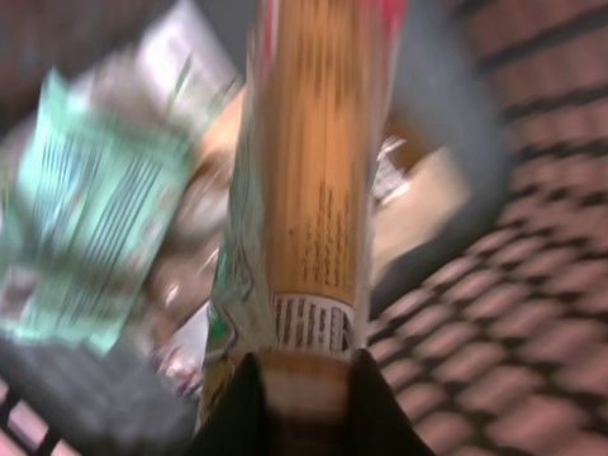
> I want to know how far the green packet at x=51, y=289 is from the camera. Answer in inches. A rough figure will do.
9 in.
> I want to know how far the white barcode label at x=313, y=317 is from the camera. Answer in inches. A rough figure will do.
3 in.
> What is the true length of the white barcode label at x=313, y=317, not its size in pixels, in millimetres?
14 mm.
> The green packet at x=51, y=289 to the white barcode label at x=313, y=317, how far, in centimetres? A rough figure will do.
20 cm.
